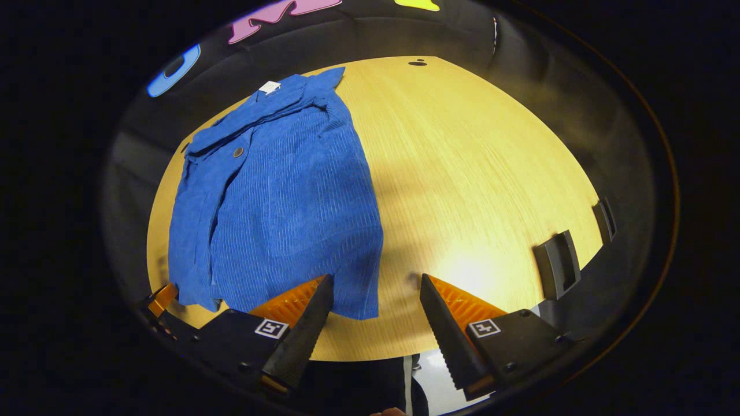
Looking at this photo, is the surface at <430, 219> farther from the camera than the surface at <287, 94>? Write 1 for yes and 0 for no. Answer: 0
does the surface at <383, 87> sit further than 50 cm away from the lens
Write 1 for yes and 0 for no. Answer: 0
Which one is more distant from the lens: the surface at <461, 244> or the surface at <381, 129>? Answer: surface at <381, 129>
Please report the distance between the lens and the surface at <482, 155>. (Unit: cm) Number only. Answer: 21.0
What's the distance to the surface at <399, 208> from the camera position? (Unit: cm) Number only. Answer: 19.3
What's the as-the-crow-flies distance from the surface at <461, 244> to the surface at <430, 219>? (Unit: cm) Number only. Answer: 4.4
